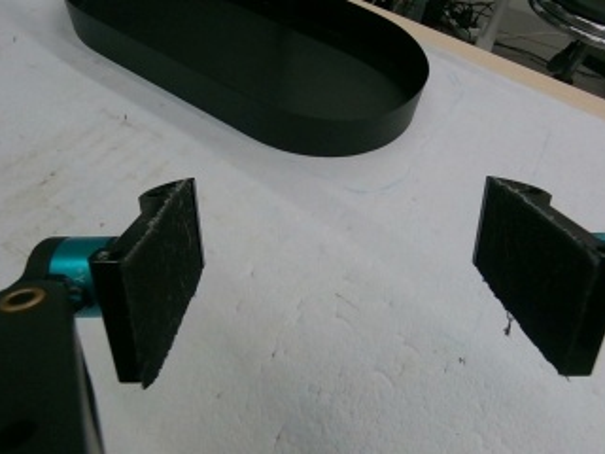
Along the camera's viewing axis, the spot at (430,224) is 23.5cm out.
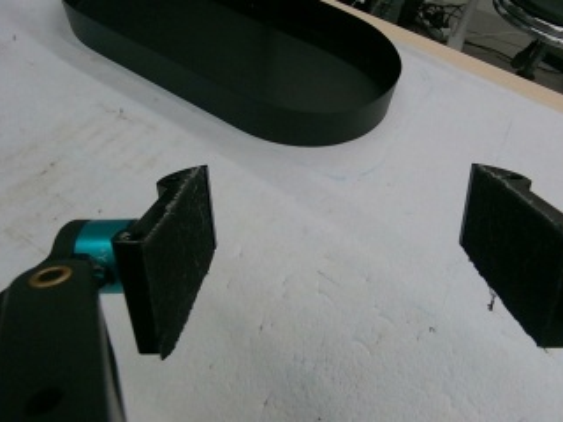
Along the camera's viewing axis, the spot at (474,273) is 21.0cm out.
